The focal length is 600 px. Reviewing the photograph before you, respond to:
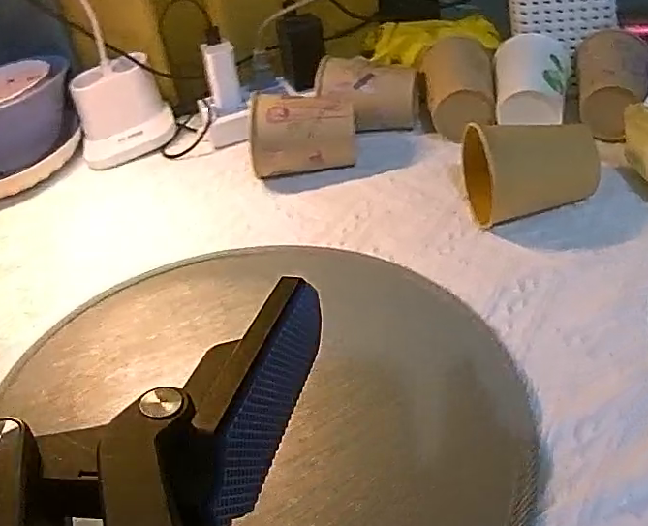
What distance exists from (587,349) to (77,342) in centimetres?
30.9

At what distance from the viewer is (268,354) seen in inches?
4.01

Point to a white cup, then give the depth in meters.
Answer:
[533,79], 0.430 meters

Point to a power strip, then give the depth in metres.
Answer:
(232, 123), 0.547 metres

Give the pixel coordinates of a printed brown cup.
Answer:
[302, 149]

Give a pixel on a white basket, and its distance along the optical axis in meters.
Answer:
[559,2], 0.449 meters

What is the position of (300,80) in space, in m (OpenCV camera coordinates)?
(-0.026, -0.172, 0.555)

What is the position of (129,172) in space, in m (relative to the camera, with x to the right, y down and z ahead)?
(-0.189, -0.076, 0.547)

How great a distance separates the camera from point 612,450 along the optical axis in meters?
0.239

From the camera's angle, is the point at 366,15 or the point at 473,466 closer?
the point at 473,466

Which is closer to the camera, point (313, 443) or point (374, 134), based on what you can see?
point (313, 443)

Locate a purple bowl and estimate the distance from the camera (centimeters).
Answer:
(2, 110), 49.6 centimeters

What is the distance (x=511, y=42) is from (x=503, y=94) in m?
0.062

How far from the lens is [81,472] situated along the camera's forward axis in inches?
3.22

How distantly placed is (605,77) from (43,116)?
1.709ft

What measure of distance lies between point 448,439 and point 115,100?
0.472 m

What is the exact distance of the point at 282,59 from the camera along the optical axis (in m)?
0.572

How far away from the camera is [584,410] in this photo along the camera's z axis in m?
0.260

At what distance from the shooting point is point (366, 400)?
296 mm

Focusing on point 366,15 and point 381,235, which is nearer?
point 381,235

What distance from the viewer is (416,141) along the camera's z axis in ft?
1.630

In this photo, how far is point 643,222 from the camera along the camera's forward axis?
1.143ft
